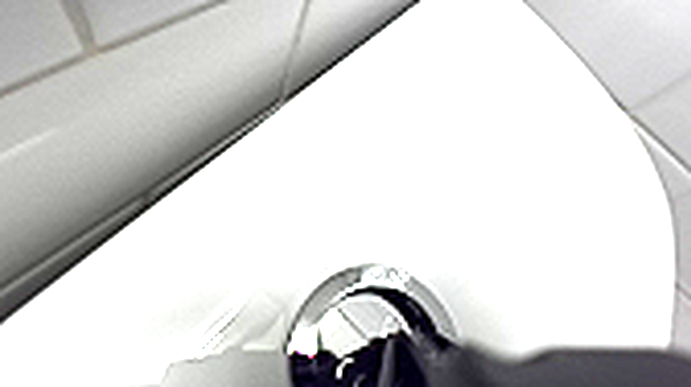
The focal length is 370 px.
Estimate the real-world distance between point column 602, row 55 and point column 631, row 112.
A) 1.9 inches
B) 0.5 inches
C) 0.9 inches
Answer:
A
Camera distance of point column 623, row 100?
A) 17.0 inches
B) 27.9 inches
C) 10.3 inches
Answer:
C
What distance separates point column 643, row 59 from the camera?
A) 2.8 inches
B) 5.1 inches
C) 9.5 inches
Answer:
C
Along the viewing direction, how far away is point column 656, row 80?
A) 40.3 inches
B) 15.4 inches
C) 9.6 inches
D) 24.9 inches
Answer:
C
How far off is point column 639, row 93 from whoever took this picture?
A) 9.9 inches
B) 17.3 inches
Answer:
A
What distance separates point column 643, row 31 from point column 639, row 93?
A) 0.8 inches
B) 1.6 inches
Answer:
B
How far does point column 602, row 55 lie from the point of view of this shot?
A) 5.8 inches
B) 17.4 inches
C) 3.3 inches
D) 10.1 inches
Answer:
D
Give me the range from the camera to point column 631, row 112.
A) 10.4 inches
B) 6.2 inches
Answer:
A
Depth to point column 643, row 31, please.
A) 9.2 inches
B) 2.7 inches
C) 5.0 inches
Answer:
A
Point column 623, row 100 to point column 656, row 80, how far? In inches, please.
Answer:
0.9 inches.
